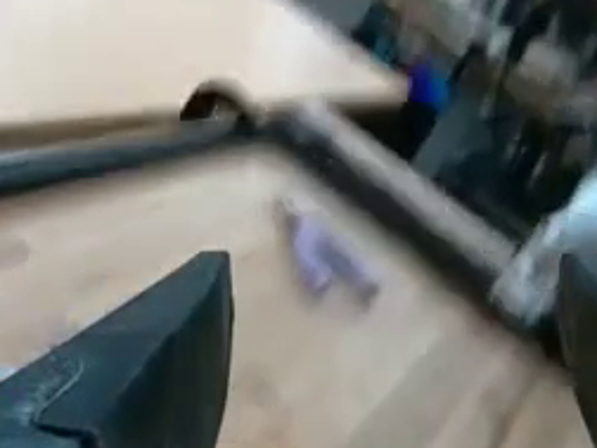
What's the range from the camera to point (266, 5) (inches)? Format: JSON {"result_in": 52.3}
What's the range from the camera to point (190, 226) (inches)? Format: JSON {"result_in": 24.3}
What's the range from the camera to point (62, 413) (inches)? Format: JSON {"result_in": 2.7}
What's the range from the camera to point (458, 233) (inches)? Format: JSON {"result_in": 32.4}
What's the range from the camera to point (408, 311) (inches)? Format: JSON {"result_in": 26.5}
